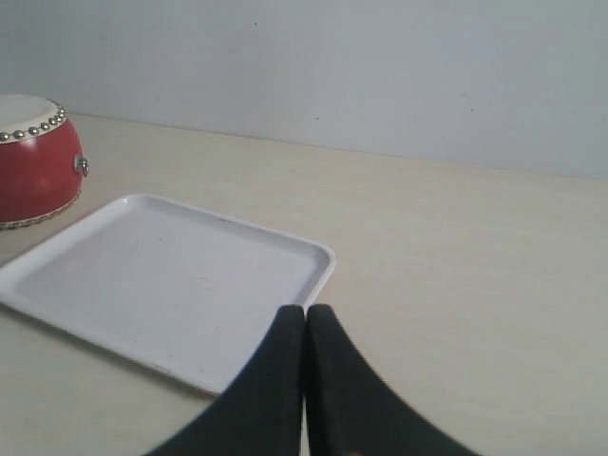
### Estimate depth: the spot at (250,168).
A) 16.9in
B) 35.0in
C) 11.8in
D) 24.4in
D

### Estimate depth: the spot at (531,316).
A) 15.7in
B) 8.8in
A

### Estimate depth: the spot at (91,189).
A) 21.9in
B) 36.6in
A

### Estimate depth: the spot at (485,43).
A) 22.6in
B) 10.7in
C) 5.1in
A

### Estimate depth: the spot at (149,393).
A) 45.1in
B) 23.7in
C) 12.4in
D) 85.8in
C

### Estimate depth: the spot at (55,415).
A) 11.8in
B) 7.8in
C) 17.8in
A

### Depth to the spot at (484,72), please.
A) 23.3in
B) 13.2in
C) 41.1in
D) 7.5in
A

